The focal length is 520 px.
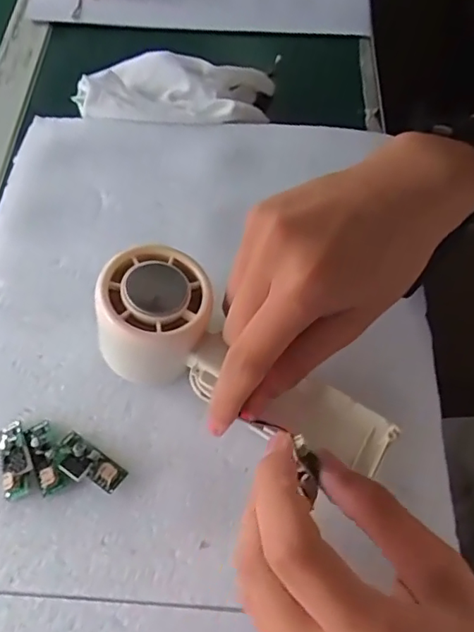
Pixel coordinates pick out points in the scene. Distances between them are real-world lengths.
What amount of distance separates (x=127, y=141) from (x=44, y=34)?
0.689 ft

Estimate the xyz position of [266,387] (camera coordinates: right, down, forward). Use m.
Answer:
(0.013, 0.034, 0.240)

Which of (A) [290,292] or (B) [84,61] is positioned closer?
(A) [290,292]

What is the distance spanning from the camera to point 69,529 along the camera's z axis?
0.241m

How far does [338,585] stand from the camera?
154 millimetres

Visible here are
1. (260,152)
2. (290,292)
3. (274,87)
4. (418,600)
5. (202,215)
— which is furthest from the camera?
(274,87)

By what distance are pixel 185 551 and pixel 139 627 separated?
38mm

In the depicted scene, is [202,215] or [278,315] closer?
[278,315]

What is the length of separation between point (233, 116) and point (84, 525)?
31.2 cm

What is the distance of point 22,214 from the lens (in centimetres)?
35.6

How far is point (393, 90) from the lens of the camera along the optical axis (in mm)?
1112

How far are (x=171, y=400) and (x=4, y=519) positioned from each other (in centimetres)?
10.0

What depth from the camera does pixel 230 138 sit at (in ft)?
1.329

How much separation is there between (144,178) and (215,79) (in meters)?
0.110

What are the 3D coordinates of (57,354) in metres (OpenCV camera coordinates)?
(-0.102, 0.023, 0.293)

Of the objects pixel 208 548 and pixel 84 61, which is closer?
pixel 208 548

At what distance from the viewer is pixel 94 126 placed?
0.403 meters

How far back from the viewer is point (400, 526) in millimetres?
195

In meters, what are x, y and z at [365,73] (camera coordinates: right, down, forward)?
(0.111, -0.210, 0.485)

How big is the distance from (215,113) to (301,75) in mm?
110

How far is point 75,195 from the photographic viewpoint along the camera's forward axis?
0.366 m

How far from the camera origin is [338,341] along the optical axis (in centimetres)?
24.2

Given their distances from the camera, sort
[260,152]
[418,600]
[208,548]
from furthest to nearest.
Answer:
[260,152] > [208,548] > [418,600]
